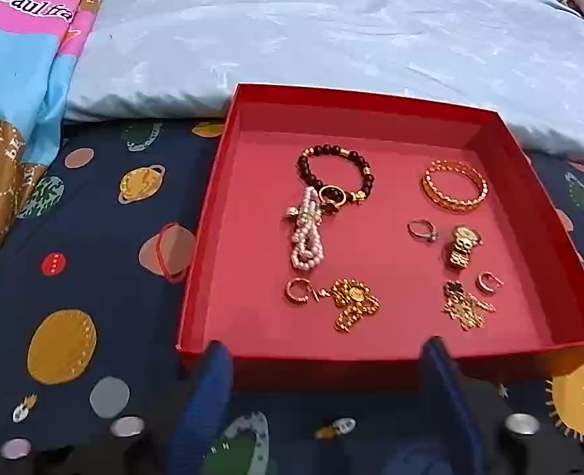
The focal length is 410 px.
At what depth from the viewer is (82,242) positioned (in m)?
0.272

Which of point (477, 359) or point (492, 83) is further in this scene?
point (492, 83)

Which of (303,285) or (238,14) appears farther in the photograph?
(238,14)

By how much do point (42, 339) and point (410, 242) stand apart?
0.856 ft

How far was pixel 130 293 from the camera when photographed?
9.67 inches

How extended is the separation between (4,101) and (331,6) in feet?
1.451

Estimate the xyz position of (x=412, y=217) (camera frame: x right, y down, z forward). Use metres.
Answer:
(0.092, -0.015, 0.303)

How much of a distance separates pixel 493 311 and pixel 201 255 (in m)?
0.192

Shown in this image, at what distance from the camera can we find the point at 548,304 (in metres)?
0.244

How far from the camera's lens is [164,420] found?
0.268ft

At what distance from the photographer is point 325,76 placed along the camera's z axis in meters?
0.372

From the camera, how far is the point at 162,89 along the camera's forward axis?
340mm

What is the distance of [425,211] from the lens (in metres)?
0.309

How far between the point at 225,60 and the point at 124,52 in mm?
116

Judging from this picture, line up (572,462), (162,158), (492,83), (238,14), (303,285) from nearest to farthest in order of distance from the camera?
(572,462) < (303,285) < (162,158) < (492,83) < (238,14)

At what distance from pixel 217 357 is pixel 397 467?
133 millimetres

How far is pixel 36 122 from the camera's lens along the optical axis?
0.300 m

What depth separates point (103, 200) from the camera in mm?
301

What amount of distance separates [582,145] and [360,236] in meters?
0.308

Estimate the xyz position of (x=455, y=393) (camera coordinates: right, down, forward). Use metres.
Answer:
(0.038, 0.037, 0.085)

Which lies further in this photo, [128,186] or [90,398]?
[128,186]

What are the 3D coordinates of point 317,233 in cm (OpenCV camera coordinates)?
(1.7, -0.2, 26.9)

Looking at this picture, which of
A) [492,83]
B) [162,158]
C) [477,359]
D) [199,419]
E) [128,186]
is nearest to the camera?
[199,419]
